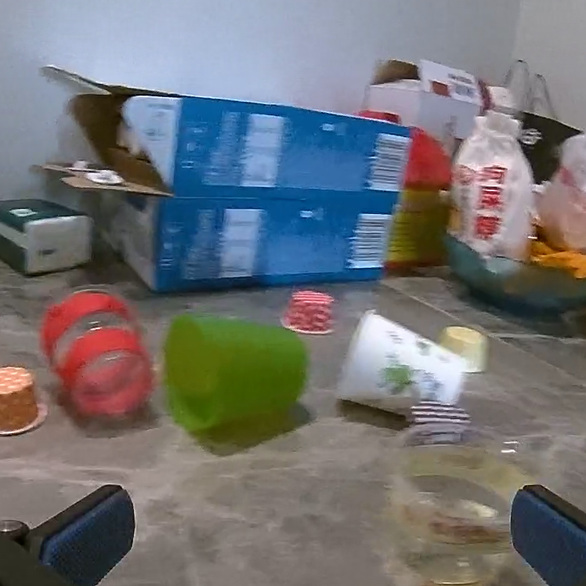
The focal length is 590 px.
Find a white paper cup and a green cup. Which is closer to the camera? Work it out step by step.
White paper cup: at (392, 368), depth ≈ 39.5 cm
Green cup: at (227, 368), depth ≈ 34.3 cm
Compare the depths: 34.3 < 39.5
Closer: green cup
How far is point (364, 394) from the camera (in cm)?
40.5
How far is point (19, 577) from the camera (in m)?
0.074
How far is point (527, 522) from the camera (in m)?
0.127
